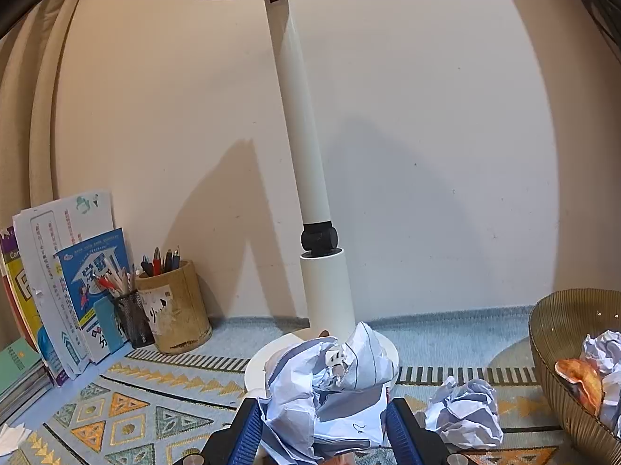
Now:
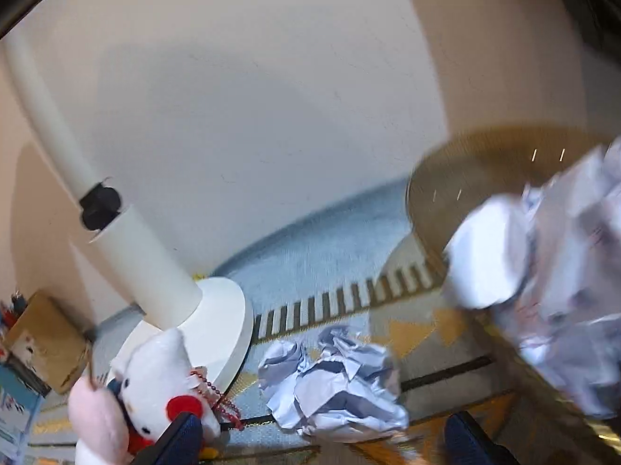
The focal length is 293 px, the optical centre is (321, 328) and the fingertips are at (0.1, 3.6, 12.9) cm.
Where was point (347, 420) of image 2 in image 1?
[479, 426]
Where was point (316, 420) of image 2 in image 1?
[462, 423]
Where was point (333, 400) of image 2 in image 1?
[476, 413]
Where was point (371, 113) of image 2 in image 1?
[511, 256]
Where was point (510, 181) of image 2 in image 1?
[584, 327]
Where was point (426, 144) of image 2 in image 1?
[537, 288]
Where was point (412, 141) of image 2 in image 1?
[528, 285]
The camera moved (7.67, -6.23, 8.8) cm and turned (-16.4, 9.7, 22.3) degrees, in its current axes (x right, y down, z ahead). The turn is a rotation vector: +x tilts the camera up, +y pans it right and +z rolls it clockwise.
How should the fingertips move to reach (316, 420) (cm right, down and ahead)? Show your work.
Same point in image 1: (462, 423)
Lens distortion: large, but it has little effect on this depth
Without the rotation = (462, 423) rotated by (16.4, -9.7, -22.3) degrees = (411, 289)
Disparity in y = 289 − 420 = -131 px
Pixels from centre = 289 − 328 = -39 px
Depth = (focal length × move down − pixels from centre × move ahead) ÷ disparity = (293 × (-6.23) − (-39) × 8.8) ÷ (-131) = (-1825.39 − (-343.2)) ÷ (-131) = -1482.19 ÷ (-131) = 11.3 cm
Right of the camera = (x − centre x) × depth ÷ focal length = (316 − 321) × 11.3 ÷ 293 = -0.2 cm
Down from the camera = (y − centre y) × depth ÷ focal length = (420 − 328) × 11.3 ÷ 293 = 3.5 cm
Offset = (right, down, depth) − fingertips = (-0.2, 3.5, 11.3) − (0.1, 3.6, 12.9) = (-0.3, -0.1, -1.6) cm
Between the fingers? yes
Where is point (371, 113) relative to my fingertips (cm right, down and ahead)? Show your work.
Same point in image 1: (511, 256)
Lens distortion: too large to triangulate
Estimated depth ≈ 19.6 cm
Right of the camera ≈ 4.2 cm
Down from the camera ≈ -18.2 cm
Offset = (right, down, depth) − fingertips = (4.2, -18.2, 19.6) − (0.1, 3.6, 12.9) = (4.1, -21.8, 6.7) cm
Between the fingers? no
